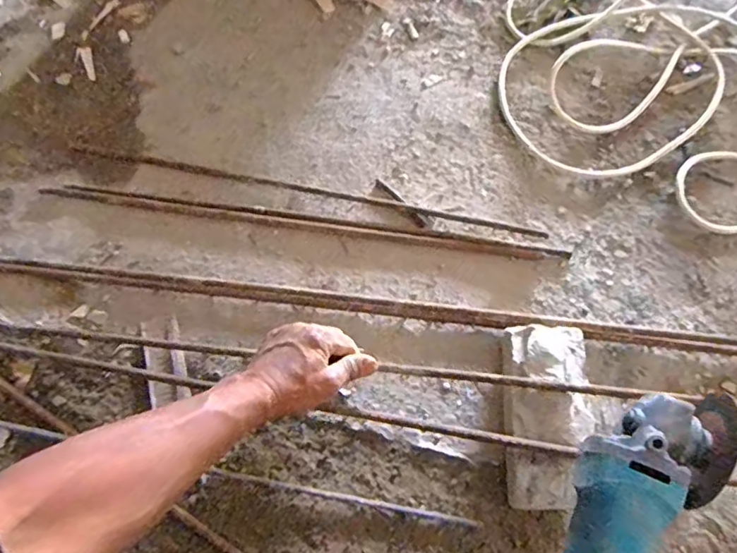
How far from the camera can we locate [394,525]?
568 mm

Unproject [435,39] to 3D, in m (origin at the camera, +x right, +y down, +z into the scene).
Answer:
(0.101, -0.361, 0.859)

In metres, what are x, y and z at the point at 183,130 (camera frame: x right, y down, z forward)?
(-0.263, -0.207, 0.800)

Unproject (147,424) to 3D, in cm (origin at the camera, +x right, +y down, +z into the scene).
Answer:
(-16.6, 11.1, 42.2)

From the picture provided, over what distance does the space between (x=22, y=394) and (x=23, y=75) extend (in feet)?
1.654

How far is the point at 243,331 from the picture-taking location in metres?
0.672

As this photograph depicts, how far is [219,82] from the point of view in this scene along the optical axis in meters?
0.843

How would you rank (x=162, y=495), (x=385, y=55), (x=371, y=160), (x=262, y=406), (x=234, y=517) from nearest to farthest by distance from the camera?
1. (x=162, y=495)
2. (x=262, y=406)
3. (x=234, y=517)
4. (x=371, y=160)
5. (x=385, y=55)

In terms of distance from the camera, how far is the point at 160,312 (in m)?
0.672

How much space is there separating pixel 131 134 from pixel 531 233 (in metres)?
0.564

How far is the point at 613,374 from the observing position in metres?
0.633

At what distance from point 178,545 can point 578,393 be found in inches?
16.62

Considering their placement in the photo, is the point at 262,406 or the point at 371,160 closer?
the point at 262,406

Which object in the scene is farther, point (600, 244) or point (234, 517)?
point (600, 244)

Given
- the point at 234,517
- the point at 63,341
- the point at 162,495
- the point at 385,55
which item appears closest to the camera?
the point at 162,495

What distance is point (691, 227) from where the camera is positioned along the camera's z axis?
0.712m

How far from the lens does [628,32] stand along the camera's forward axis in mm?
857

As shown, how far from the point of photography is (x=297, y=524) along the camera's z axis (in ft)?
1.869

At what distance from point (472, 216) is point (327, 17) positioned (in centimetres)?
40.8

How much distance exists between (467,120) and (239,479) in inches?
21.68

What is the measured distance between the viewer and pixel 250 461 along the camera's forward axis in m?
0.599

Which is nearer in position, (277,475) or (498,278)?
(277,475)

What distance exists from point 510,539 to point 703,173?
533mm
